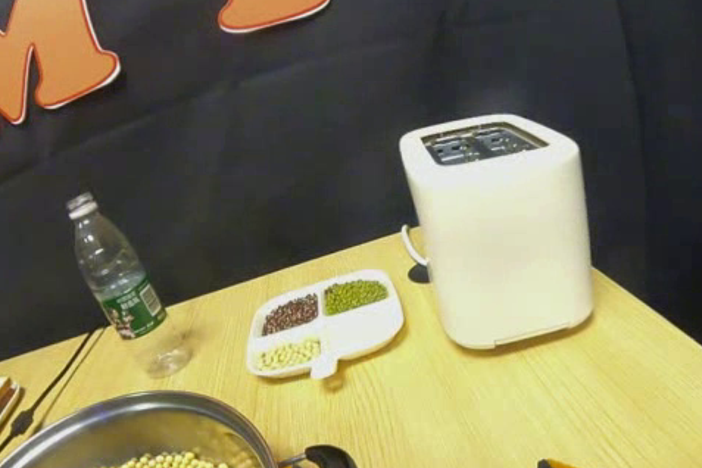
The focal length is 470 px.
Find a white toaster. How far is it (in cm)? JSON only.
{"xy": [490, 167], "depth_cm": 28.0}
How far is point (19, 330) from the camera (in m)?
0.61
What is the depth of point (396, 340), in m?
0.40
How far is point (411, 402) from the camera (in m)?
0.32
